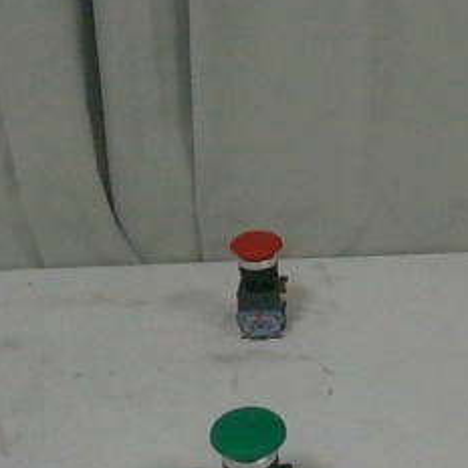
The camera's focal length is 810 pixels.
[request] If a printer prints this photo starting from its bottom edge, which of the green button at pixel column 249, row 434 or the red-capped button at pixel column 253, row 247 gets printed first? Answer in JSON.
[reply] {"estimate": "the green button"}
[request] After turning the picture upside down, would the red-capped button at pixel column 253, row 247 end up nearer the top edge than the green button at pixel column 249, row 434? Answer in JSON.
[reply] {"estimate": "no"}
